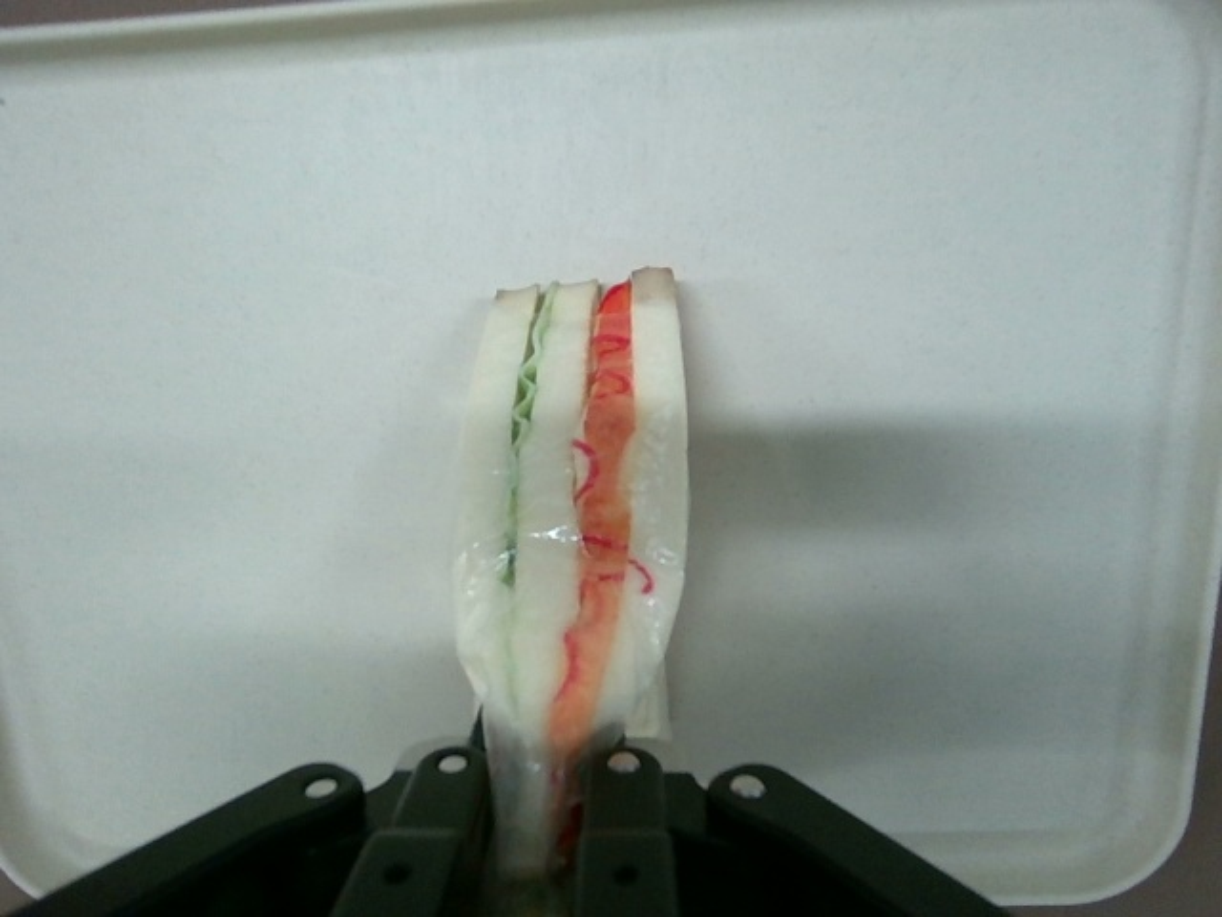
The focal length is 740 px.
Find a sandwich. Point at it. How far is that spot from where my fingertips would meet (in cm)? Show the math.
Where the fingertips would meet: pixel (561, 705), depth ~ 16.3 cm
Sandwich: pixel (573, 554), depth ~ 14.0 cm
Forward = object depth - fingertip depth = 14.0 - 16.3 = -2.3 cm
Right of the fingertips ~ 0.4 cm
Down from the fingertips ~ -3.6 cm
Straight-line distance = sqrt(forward**2 + right**2 + down**2) = sqrt((-2.3)**2 + 0.4**2 + (-3.6)**2) = 4.3 cm
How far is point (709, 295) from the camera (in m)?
0.201
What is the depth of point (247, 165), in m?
0.200
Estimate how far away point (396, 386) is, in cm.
21.2
